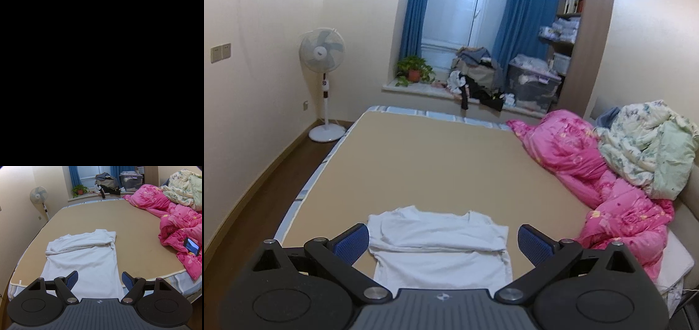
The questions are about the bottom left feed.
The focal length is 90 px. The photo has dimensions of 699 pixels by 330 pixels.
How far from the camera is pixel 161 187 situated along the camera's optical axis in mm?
933

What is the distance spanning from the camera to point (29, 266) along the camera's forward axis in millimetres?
518

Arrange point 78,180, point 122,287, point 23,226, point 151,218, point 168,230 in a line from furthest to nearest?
point 78,180, point 23,226, point 151,218, point 168,230, point 122,287

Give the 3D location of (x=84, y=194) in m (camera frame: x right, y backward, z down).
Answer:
(-0.446, -2.199, -1.507)

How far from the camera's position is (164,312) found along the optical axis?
1.55 inches

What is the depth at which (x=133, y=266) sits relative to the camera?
1.460 ft

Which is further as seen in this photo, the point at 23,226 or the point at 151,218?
the point at 23,226

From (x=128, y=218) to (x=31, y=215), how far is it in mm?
2063

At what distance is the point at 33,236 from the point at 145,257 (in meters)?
2.20

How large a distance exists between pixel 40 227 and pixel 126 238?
2236 mm

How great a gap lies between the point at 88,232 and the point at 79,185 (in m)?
2.13

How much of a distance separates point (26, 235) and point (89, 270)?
188.1 cm

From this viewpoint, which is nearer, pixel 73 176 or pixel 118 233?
pixel 118 233

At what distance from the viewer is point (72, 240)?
63.0cm

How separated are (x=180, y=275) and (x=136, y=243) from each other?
0.34m

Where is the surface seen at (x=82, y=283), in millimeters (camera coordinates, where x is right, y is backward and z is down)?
(-80, -399, 146)

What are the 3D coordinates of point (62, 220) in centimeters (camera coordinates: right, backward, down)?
(-47.3, -105.5, -37.2)

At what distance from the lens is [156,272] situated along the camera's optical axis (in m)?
0.40

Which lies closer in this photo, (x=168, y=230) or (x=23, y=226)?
(x=168, y=230)

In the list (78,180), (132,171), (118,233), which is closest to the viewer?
(118,233)

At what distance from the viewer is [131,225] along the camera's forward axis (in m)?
0.75

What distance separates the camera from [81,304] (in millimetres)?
53

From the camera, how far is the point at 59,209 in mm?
2107
